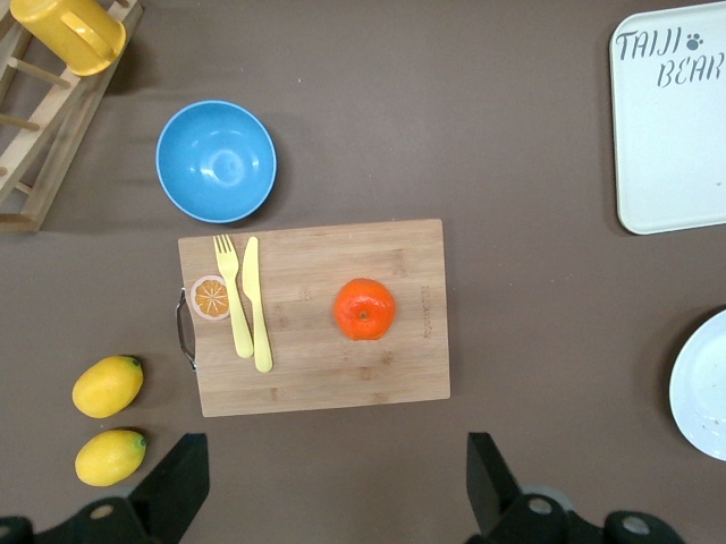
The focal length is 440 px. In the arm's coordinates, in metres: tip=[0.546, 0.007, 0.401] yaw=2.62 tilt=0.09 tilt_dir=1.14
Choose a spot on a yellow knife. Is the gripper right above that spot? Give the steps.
Yellow knife: at (251, 263)
Spot straight below the gripper: (355, 270)
Error right in the picture ≈ -0.128 m
Error up in the picture ≈ 0.013 m
Picture right, in the arm's axes = (cos(yaw), sin(yaw)) = (cos(2.62), sin(2.62)) = (-0.867, 0.498)
Picture up, in the arm's axes = (-sin(yaw), cos(yaw)) = (-0.498, -0.867)
Move = error right × picture right + error up × picture up = -0.128 × (-0.867, 0.498) + 0.013 × (-0.498, -0.867) = (0.105, -0.075) m
New position = tip + move = (0.546, 0.007) + (0.105, -0.075) = (0.651, -0.068) m
Distance to move = √(0.105² + (-0.075)²) = 0.129 m
Lined up (within 0.02 m)? 0.129 ≥ 0.02, so no
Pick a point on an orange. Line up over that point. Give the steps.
Orange: at (364, 308)
Spot straight below the gripper: (355, 270)
Error right in the picture ≈ 0.011 m
Error up in the picture ≈ -0.034 m
Picture right, in the arm's axes = (cos(yaw), sin(yaw)) = (cos(2.62), sin(2.62)) = (-0.867, 0.498)
Picture up, in the arm's axes = (-sin(yaw), cos(yaw)) = (-0.498, -0.867)
Move = error right × picture right + error up × picture up = 0.011 × (-0.867, 0.498) + (-0.034) × (-0.498, -0.867) = (0.007, 0.035) m
New position = tip + move = (0.546, 0.007) + (0.007, 0.035) = (0.553, 0.042) m
Distance to move = √(0.007² + 0.035²) = 0.036 m
Lined up already (within 0.02 m)? 0.036 ≥ 0.02, so no
